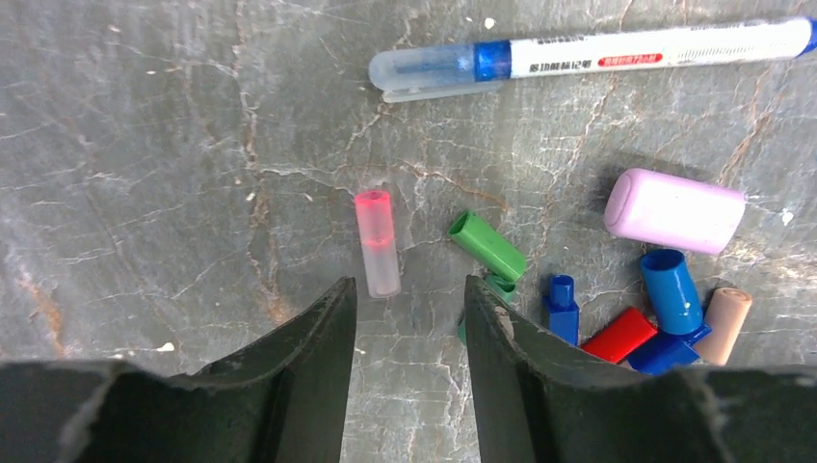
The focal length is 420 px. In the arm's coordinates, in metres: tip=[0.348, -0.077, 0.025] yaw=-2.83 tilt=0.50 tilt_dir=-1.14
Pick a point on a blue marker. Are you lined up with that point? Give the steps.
Blue marker: pixel (452, 69)
Going straight down, the gripper lands at: (412, 264)
Gap right in the image ≈ 0.014 m
Gap up in the image ≈ 0.071 m
Image right, in the arm's axes = (cos(yaw), sin(yaw)) = (cos(-2.83), sin(-2.83)) = (-0.952, -0.307)
Image up, in the arm's axes = (-sin(yaw), cos(yaw)) = (0.307, -0.952)
Move = gap right × image right + gap up × image up = 0.014 × (-0.952, -0.307) + 0.071 × (0.307, -0.952) = (0.008, -0.072) m
Goal = tip + move = (0.348, -0.077) + (0.008, -0.072) = (0.356, -0.149) m
Length of the move = √(0.008² + (-0.072)²) = 0.072 m
Lined up (within 0.02 m)? 0.072 ≥ 0.02, so no
